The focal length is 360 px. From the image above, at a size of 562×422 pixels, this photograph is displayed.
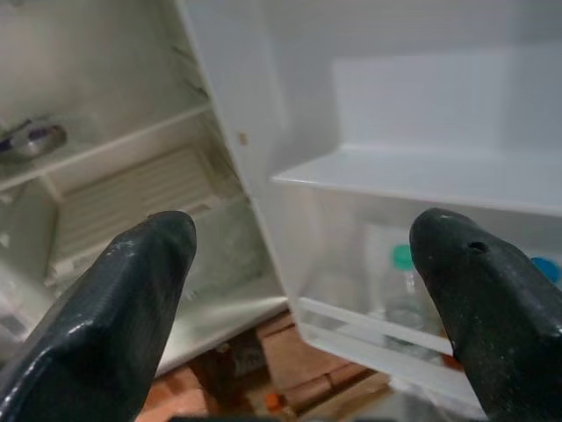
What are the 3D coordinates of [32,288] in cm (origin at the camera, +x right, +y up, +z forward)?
(-38.1, -12.0, 54.1)

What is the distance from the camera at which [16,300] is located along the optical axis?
0.50 m

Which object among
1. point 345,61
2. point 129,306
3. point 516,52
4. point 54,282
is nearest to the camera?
point 129,306

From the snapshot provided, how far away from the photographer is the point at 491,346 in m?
0.07

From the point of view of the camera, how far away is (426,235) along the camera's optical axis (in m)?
0.09

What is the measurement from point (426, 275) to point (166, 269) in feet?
0.22

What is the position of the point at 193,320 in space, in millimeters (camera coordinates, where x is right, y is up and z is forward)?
(-186, -228, 737)

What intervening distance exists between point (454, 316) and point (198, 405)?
2.518 feet

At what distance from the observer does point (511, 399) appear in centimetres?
6.5

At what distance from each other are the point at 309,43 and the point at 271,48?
0.04 meters

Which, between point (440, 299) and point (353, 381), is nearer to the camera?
point (440, 299)

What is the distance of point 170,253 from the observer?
0.08 meters

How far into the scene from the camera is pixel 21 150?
1.752ft

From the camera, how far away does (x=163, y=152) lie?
816 mm

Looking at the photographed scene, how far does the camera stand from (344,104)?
0.37m

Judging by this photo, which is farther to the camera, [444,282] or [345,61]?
[345,61]

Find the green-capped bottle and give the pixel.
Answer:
(402,282)

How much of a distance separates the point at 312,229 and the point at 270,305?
0.31 m
